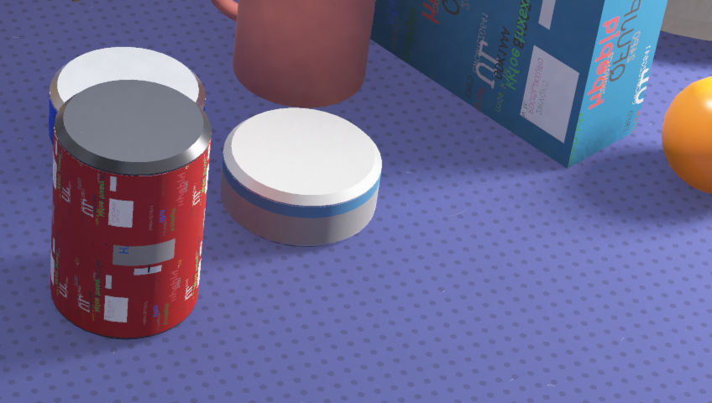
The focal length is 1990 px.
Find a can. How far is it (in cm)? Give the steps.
Position in the image: (300, 177)
Endpoints: (222, 170), (379, 184)
Size in the image = sqrt((379 - 222)**2 + (184 - 170)**2) = 158 px
True size ~ 8.3 cm
Depth = focal length * true size / size in the image = 1990 * 8.3 / 158 = 104.5 cm
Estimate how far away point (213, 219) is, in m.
1.063
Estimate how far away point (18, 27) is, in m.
1.185
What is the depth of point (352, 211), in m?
1.046
